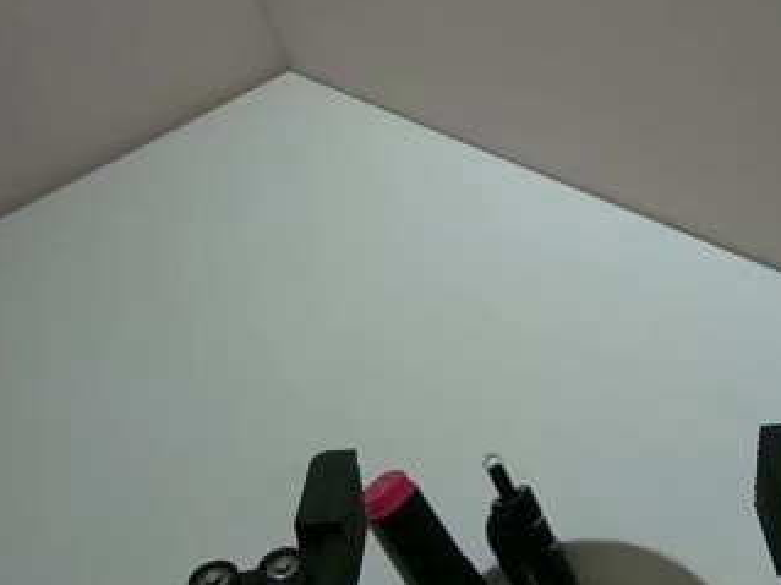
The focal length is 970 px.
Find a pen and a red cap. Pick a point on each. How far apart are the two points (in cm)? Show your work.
Pen: pixel (522, 539), depth ≈ 24.8 cm
Red cap: pixel (390, 488), depth ≈ 24.0 cm
Gap in the image plane ≈ 3.6 cm
Depth gap = 24.8 − 24.0 = 0.8 cm
Total distance = √(gap in the image plane² + depth gap²) = √(3.6² + 0.8²) = 3.7 cm
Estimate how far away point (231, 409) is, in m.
0.524
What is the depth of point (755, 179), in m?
0.487
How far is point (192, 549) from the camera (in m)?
0.448
